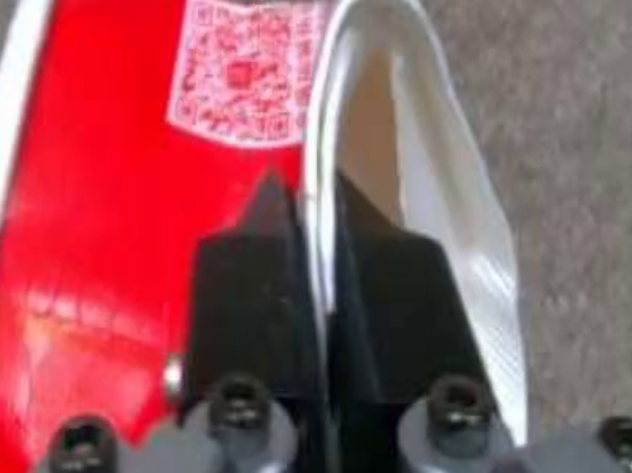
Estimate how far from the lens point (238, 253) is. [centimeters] Around 11.5 cm.
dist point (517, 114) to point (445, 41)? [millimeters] Around 19 mm.
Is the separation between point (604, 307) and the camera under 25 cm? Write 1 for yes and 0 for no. 1
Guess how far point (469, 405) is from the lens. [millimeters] Around 95 mm.
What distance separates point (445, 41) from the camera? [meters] Around 0.167 m.
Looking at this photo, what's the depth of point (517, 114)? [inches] Around 6.6 in.
